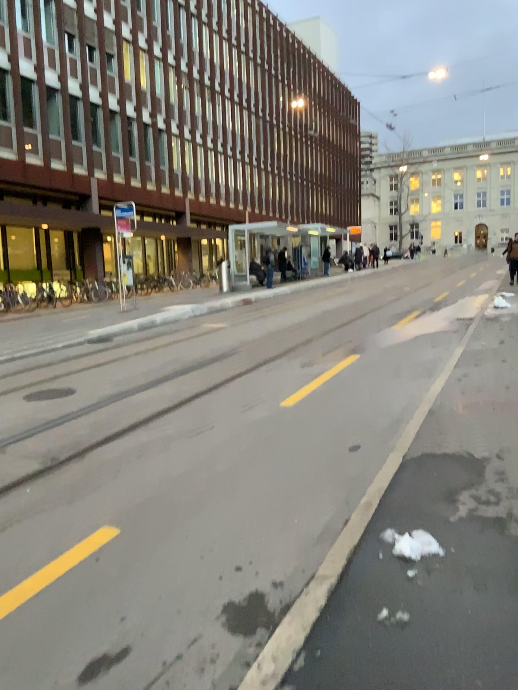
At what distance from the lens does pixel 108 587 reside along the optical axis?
295 centimetres

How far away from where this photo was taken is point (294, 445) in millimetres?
4840

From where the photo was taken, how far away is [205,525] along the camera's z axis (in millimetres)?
3586

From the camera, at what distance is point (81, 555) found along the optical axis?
3.26 meters

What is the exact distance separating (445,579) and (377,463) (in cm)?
165

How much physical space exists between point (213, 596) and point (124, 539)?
0.91 m

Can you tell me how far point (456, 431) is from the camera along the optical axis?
4.76 metres

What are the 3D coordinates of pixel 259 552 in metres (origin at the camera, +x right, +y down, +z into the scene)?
(0.01, 1.20, 3.20)

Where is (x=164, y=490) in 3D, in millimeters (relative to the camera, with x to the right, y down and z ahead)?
(-677, 1113, 4176)

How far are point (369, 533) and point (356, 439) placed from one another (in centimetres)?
167

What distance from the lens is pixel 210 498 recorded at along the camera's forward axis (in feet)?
13.1

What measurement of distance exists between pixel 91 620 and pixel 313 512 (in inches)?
58.9

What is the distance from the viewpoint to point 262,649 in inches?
92.9

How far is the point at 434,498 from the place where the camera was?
351cm

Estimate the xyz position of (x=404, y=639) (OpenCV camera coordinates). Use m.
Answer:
(0.57, 1.17, 2.23)

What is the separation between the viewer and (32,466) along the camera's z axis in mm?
4652
